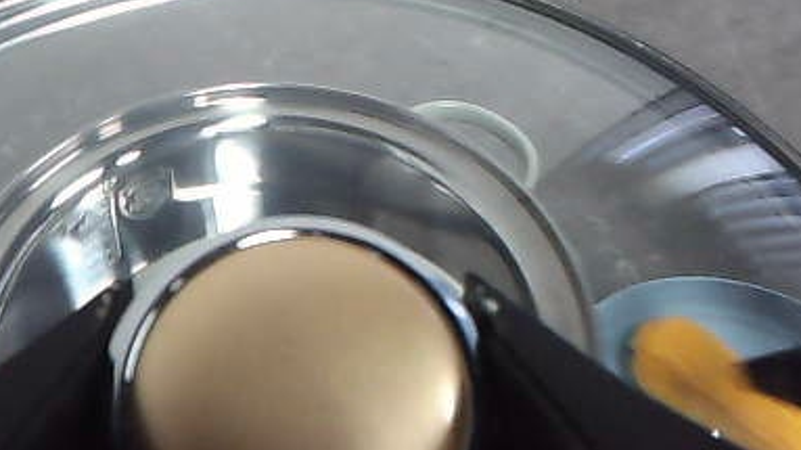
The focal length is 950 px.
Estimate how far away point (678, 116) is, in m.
0.188
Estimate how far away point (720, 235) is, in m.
0.182
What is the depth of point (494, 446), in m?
0.110
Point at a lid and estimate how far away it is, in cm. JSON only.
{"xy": [67, 145], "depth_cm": 18.7}
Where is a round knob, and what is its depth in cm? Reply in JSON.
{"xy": [302, 386], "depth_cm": 9.9}
